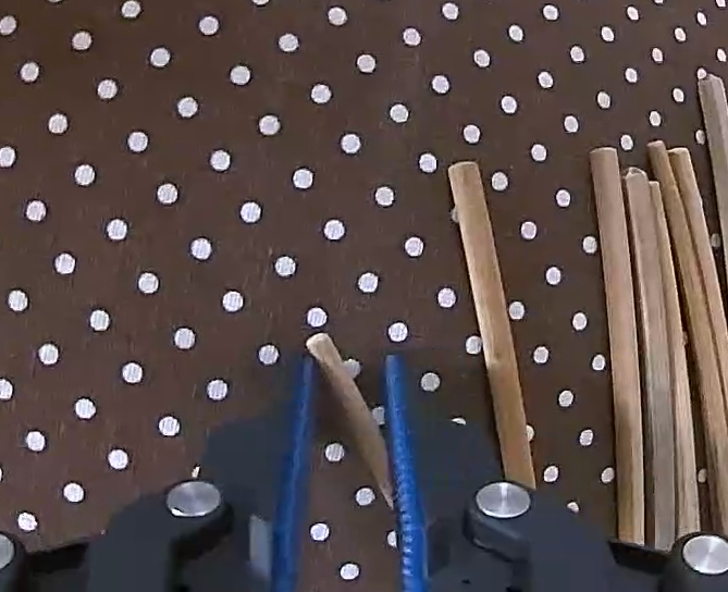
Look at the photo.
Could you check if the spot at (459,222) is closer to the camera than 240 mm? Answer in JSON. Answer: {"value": true}
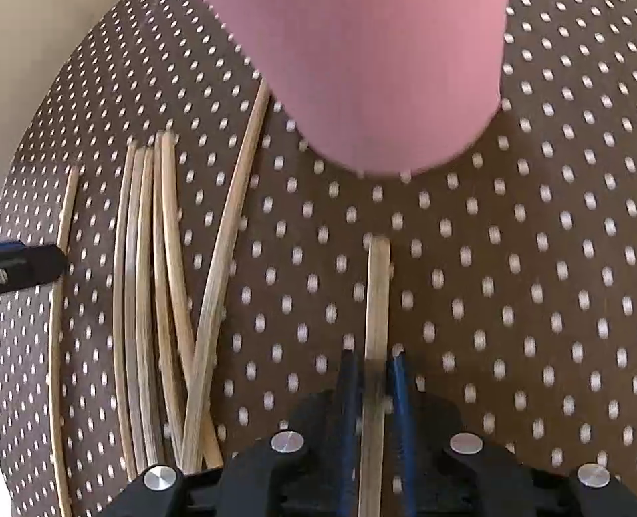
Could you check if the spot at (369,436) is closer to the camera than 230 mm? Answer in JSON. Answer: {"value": true}
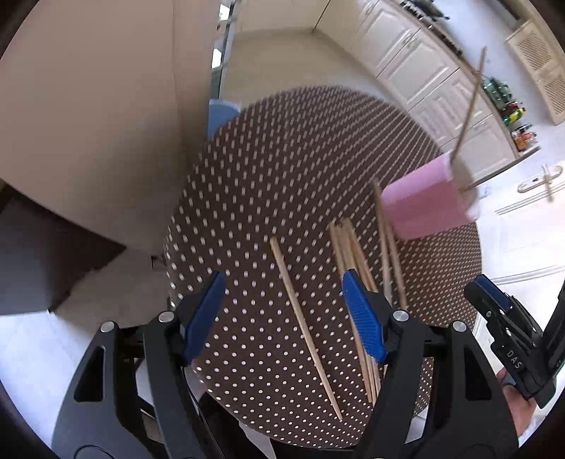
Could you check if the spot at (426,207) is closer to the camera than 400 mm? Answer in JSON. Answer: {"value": true}
